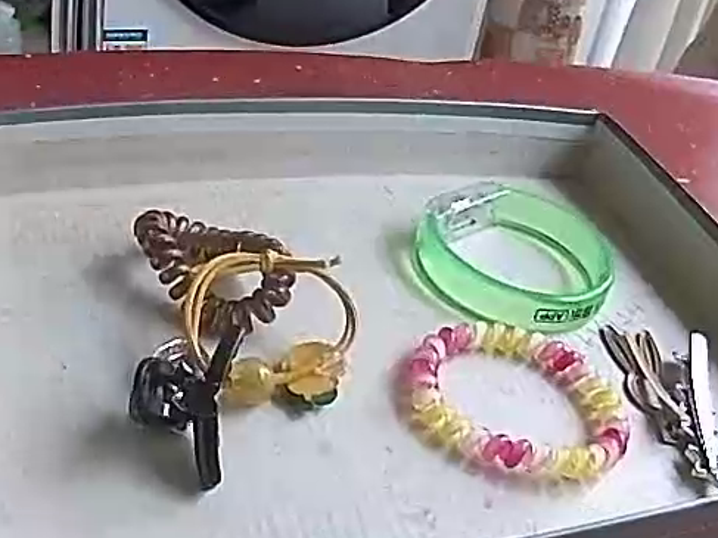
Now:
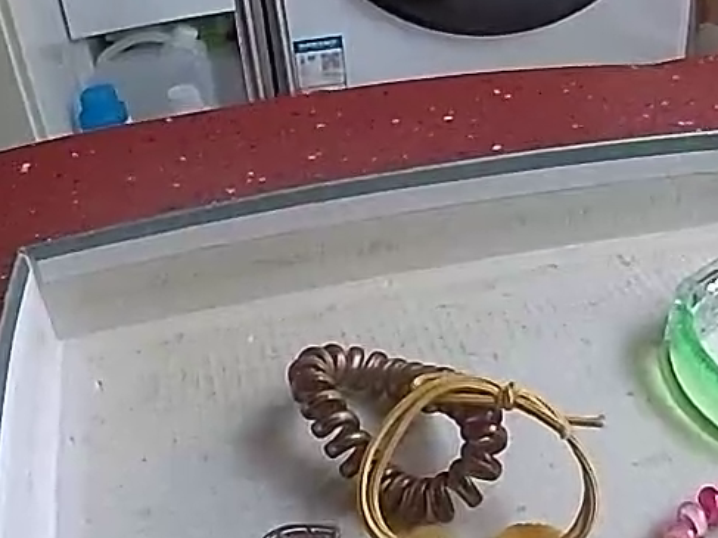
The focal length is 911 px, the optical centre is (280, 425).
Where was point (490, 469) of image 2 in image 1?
[280, 299]
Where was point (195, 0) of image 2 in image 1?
out of view
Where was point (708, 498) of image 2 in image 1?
[446, 334]
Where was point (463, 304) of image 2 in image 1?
[262, 203]
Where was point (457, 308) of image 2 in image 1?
[258, 205]
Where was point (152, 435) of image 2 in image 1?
[19, 268]
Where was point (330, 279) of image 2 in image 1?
[161, 176]
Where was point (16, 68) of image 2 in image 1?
out of view
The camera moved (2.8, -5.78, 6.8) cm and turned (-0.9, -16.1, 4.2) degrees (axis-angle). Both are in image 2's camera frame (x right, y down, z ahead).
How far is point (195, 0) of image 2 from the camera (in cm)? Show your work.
Same point in image 1: out of view, so can't triangulate
Depth ≈ 110.5 cm
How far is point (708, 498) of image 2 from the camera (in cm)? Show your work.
Same point in image 1: (446, 334)
Lens distortion: too large to triangulate
Depth ≈ 19.6 cm
